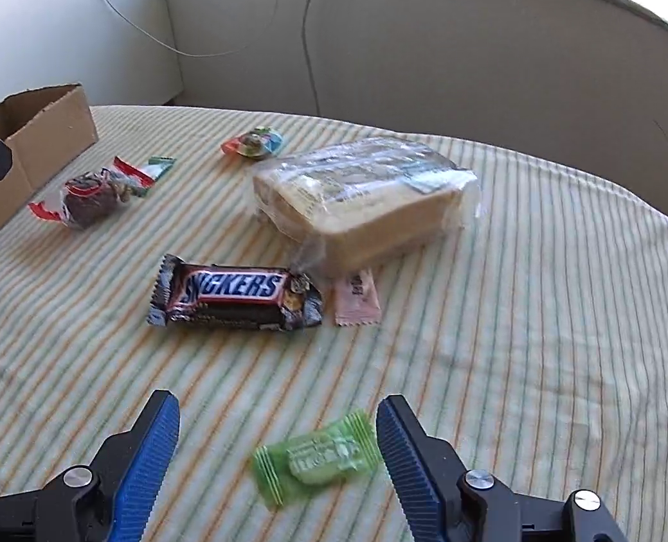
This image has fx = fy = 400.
Looking at this photo, is the spot at pixel (266, 108) or the spot at pixel (316, 349) farther from where the picture was taken?
Answer:
the spot at pixel (266, 108)
From where this photo was taken, how far away is the spot at pixel (200, 224)?
Answer:
239 mm
Depth of the spot at pixel (90, 503) from the viewer?
Answer:
58 mm
